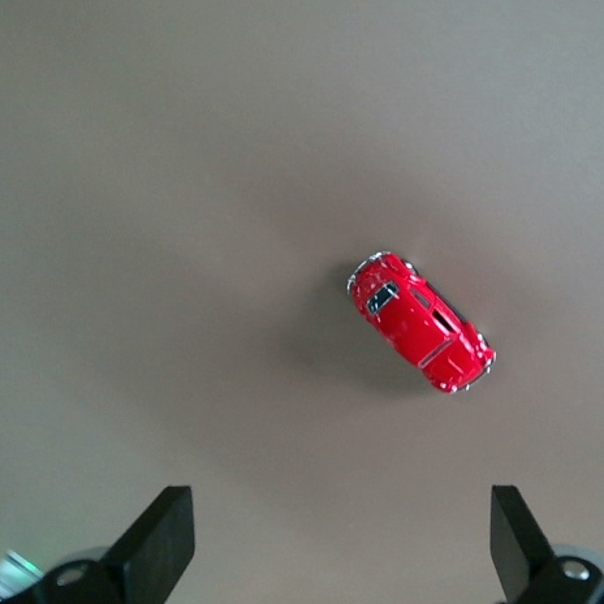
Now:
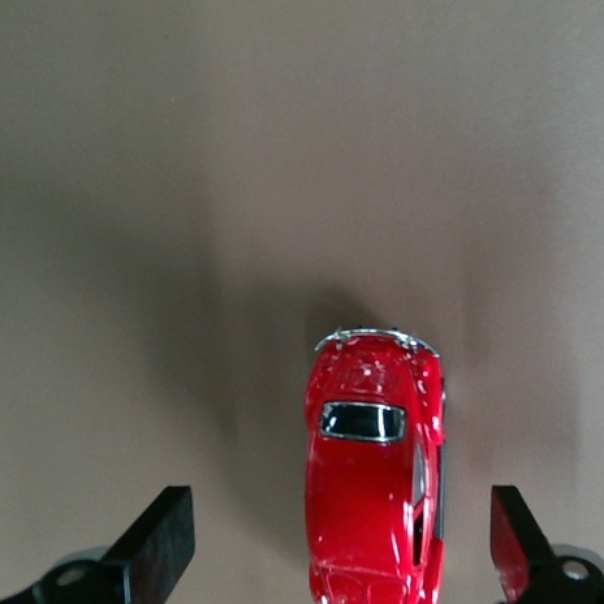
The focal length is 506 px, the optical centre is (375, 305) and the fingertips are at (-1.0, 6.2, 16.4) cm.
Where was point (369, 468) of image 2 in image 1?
[401, 309]
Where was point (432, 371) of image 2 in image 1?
[393, 258]
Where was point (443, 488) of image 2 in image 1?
[450, 299]
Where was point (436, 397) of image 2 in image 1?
[403, 265]
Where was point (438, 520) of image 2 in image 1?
[458, 312]
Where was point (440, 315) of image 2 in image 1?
[381, 238]
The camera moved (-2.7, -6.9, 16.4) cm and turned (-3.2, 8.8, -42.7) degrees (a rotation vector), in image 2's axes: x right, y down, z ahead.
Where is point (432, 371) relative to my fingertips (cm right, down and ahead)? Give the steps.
Match in image 1: (393, 258)
Lens distortion: small
With the camera's turn undone = (393, 258) rotated by (3.2, -8.8, 42.7) degrees = (359, 229)
Shift in y = 229 - 371 = -142 px
Pixels from centre = 229 - 305 = -76 px
Depth = (focal length * move down - pixels from centre * move ahead) / shift = (506 * (-6.9) - (-76) * 16.4) / (-142) = (-3491.4 - (-1246.4)) / (-142) = -2245 / (-142) = 15.8 cm
Right of the camera = (x - centre x) * depth / focal length = (432 - 375) * 15.8 / 506 = 1.8 cm
Down from the camera = (y - centre y) * depth / focal length = (371 - 305) * 15.8 / 506 = 2.1 cm
Offset = (right, down, depth) - fingertips = (1.8, 2.1, 15.8) - (-1.0, 6.2, 16.4) = (2.8, -4.1, -0.6) cm
Between the fingers? no
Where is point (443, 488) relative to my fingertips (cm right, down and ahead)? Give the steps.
Match in image 1: (450, 299)
Lens distortion: small
With the camera's turn undone = (450, 299) rotated by (3.2, -8.8, 42.7) degrees = (373, 298)
Shift in y = 298 - 488 = -190 px
Pixels from centre = 298 - 305 = -7 px
Depth = (focal length * move down - pixels from centre * move ahead) / shift = (506 * (-6.9) - (-7) * 16.4) / (-190) = (-3491.4 - (-114.8)) / (-190) = -3376.6 / (-190) = 17.8 cm
Right of the camera = (x - centre x) * depth / focal length = (443 - 375) * 17.8 / 506 = 2.4 cm
Down from the camera = (y - centre y) * depth / focal length = (488 - 305) * 17.8 / 506 = 6.4 cm
Offset = (right, down, depth) - fingertips = (2.4, 6.4, 17.8) - (-1.0, 6.2, 16.4) = (3.4, 0.2, 1.4) cm
Between the fingers? maybe
